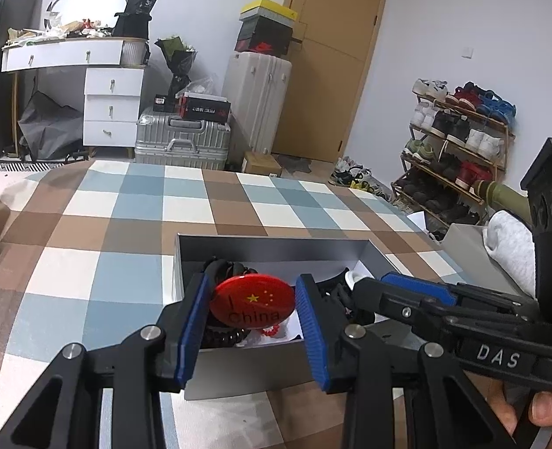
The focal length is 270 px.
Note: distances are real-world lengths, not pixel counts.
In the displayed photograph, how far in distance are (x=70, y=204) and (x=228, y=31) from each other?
1.795 metres

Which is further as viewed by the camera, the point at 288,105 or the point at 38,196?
the point at 288,105

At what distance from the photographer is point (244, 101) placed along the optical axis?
54.92 inches

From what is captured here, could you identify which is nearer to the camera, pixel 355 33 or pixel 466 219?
pixel 466 219

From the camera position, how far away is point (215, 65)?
1.607 meters

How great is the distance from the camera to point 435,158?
1391mm

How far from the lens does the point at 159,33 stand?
1333 mm

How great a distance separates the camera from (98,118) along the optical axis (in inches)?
46.44

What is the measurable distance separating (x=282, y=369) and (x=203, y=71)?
1.913 metres

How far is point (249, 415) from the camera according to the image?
0.465ft

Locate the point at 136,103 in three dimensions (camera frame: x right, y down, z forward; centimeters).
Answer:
(-75.7, -66.5, 122.5)

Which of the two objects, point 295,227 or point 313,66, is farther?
point 313,66

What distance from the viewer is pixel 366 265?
25.6cm

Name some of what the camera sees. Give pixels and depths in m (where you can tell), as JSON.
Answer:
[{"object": "grey open box", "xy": [274, 246], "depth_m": 0.216}, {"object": "dark beaded bracelet", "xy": [221, 338]}, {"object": "shoe rack", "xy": [458, 144], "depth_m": 1.151}]

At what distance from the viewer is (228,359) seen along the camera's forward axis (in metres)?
0.119

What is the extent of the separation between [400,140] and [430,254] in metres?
1.733

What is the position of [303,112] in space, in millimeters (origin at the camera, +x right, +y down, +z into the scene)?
(239, -918, 2093)

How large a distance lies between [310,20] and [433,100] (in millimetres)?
1143
